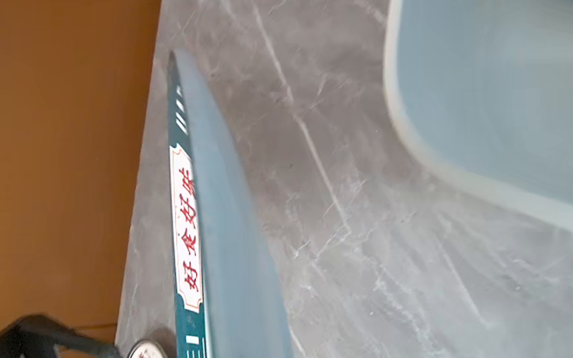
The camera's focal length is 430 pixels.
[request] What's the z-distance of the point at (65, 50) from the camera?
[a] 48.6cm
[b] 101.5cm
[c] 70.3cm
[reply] c
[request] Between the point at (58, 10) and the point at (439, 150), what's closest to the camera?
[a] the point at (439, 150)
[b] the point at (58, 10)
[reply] a
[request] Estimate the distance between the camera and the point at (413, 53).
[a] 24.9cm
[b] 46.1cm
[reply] a
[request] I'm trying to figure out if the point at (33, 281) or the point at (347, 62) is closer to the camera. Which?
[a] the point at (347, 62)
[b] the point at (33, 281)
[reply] a
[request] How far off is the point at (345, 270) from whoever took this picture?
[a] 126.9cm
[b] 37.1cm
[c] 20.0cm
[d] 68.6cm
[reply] b
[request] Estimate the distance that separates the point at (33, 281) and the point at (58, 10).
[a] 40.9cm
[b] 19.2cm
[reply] a
